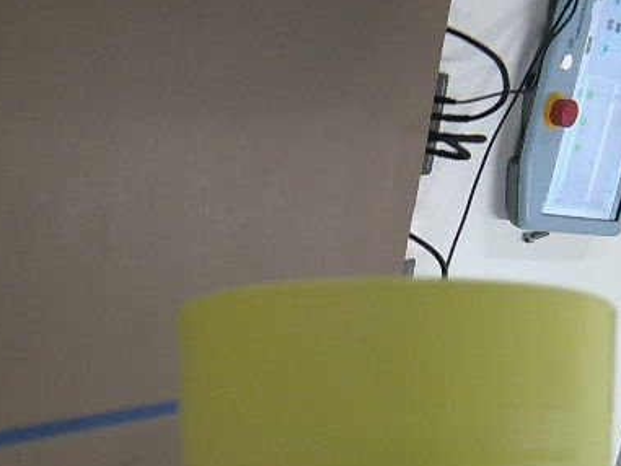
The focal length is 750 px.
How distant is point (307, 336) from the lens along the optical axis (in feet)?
0.35

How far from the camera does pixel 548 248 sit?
3.056ft

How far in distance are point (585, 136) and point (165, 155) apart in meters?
0.55

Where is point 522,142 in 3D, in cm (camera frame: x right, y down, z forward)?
(21.8, -9.3, 78.0)

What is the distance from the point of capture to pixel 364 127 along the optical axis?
51.9 centimetres

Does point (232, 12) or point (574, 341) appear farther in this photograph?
point (232, 12)

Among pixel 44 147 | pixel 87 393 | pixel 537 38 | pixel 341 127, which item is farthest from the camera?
pixel 537 38

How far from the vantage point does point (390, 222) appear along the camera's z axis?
1.885 ft

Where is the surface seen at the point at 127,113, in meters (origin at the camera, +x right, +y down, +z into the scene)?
(-0.098, -0.064, 0.411)

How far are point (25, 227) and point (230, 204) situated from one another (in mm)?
127

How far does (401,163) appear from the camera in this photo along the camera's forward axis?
1.825 ft

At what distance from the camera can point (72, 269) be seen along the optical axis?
0.43 m

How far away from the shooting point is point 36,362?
0.43m

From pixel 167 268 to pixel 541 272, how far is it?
61.4 centimetres

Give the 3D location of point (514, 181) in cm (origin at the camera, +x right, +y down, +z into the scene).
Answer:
(21.7, -5.5, 80.8)

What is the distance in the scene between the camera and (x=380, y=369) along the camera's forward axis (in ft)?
0.34

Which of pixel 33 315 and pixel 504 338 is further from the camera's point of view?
pixel 33 315

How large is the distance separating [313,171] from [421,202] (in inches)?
10.33

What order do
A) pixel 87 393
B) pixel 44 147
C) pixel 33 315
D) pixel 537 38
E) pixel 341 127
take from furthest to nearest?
pixel 537 38 > pixel 341 127 > pixel 87 393 > pixel 33 315 > pixel 44 147

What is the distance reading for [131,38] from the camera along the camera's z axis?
0.40 meters

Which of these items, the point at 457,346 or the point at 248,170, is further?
the point at 248,170

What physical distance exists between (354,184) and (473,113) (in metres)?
0.25

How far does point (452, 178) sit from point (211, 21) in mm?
400
